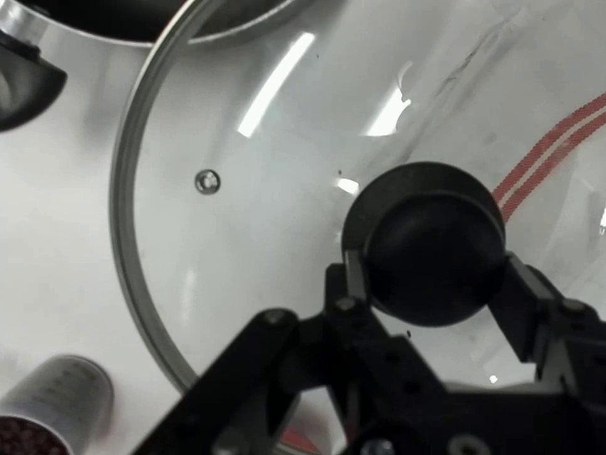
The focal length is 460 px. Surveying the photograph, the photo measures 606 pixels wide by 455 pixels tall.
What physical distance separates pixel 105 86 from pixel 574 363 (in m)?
0.359

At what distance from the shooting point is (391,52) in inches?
13.20

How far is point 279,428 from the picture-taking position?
114 millimetres

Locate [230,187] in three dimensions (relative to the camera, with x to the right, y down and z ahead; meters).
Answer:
(-0.057, -0.032, 0.377)

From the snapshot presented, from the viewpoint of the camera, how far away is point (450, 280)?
15.4 cm

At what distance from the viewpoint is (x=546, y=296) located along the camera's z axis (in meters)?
0.128

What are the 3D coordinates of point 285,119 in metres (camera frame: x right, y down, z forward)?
(-0.013, -0.082, 0.357)

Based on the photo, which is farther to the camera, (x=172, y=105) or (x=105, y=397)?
(x=105, y=397)

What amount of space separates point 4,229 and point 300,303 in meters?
0.247

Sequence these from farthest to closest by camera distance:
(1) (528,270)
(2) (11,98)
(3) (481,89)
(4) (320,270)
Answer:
(4) (320,270) → (3) (481,89) → (2) (11,98) → (1) (528,270)

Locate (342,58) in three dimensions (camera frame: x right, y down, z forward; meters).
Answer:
(0.029, -0.124, 0.340)

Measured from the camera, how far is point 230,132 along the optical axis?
1.193 ft

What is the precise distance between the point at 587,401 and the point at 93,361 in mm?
431

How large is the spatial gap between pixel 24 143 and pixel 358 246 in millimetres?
318

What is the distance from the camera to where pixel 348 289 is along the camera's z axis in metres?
0.139

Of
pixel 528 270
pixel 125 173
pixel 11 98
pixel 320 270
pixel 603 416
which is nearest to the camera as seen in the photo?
pixel 603 416

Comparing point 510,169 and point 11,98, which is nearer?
point 11,98

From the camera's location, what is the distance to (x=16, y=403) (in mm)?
359

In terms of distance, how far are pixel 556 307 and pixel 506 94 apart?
0.848 ft

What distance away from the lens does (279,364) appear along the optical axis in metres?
0.106

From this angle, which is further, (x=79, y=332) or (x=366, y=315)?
(x=79, y=332)

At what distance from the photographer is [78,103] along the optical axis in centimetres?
36.3

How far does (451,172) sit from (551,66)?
0.725 ft
